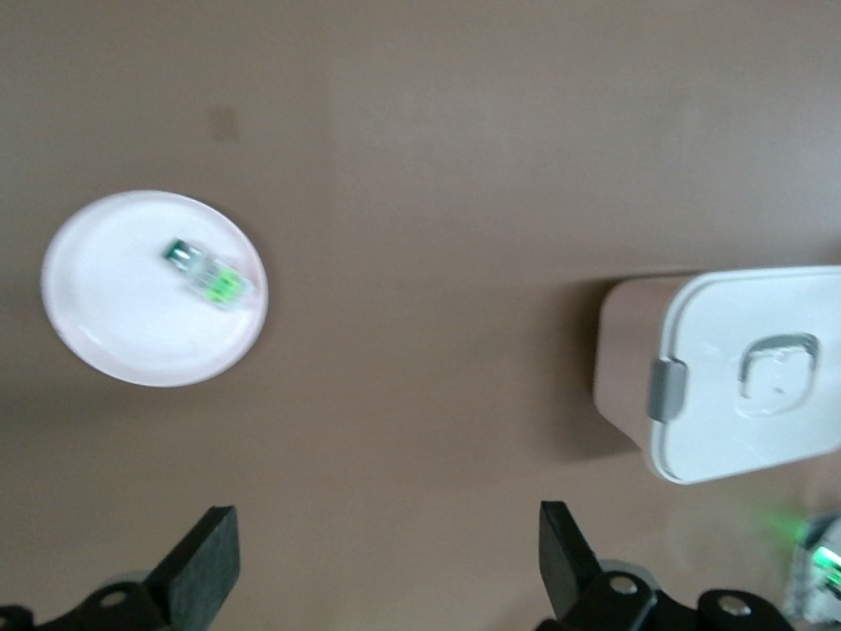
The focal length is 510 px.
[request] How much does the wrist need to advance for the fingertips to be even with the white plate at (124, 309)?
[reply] about 0.313 meters
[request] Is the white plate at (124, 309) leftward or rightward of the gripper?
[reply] left
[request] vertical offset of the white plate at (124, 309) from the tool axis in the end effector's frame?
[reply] up 0.046 meters
